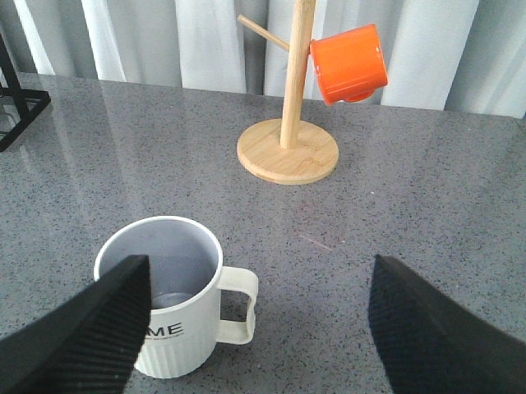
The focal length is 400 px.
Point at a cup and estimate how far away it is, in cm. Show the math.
Position in the image: (189, 274)
Endpoints: (148, 217), (210, 353)
Apparent size = sqrt((210 - 148)**2 + (353 - 217)**2) = 149 px
Real size ~ 11.6 cm
Depth = focal length * real size / apparent size = 400 * 11.6 / 149 = 31.1 cm
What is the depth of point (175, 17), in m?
0.605
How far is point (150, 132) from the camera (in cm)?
55.2
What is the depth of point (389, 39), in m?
0.583
